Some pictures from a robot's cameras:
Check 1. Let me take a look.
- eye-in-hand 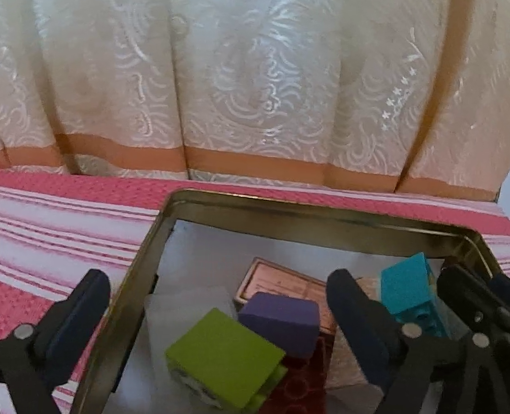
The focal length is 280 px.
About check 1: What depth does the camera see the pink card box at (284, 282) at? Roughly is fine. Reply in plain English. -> Its depth is about 18 cm.
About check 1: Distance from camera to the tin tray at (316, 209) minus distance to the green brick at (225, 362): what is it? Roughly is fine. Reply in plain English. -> Close to 12 cm.
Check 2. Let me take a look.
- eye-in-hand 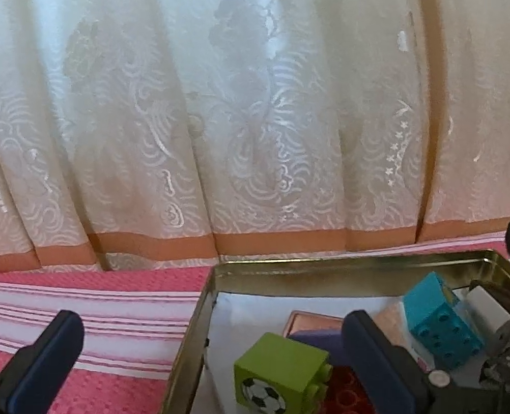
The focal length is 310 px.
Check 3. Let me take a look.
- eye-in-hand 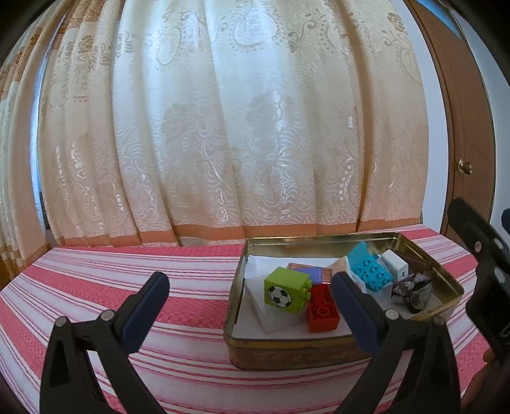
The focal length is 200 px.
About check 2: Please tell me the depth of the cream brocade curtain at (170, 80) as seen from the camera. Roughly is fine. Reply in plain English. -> Approximately 28 cm.
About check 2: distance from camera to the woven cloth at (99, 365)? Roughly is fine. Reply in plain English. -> The camera is 20 cm from the woven cloth at (99, 365).
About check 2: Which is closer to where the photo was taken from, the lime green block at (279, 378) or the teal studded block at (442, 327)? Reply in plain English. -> That's the lime green block.
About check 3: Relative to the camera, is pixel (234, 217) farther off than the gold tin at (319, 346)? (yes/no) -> Yes.
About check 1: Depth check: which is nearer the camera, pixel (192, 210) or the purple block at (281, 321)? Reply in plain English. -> That would be the purple block at (281, 321).
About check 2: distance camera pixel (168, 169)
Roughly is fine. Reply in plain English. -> Its depth is about 31 cm.
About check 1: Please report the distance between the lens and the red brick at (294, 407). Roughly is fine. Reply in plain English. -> Approximately 11 cm.
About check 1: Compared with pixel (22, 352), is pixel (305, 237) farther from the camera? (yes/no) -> Yes.
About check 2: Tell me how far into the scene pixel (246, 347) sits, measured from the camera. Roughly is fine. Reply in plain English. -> Maybe 22 cm.
